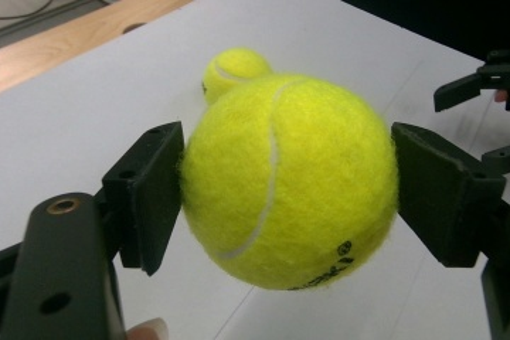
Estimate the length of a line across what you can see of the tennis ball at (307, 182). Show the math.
Real size ≈ 6.7 cm
Edges: (180, 182), (397, 182)
Size in pixels = 397 − 180 = 217 px
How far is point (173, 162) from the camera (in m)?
0.100
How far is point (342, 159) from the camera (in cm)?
8.1
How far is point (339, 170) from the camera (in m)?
0.080
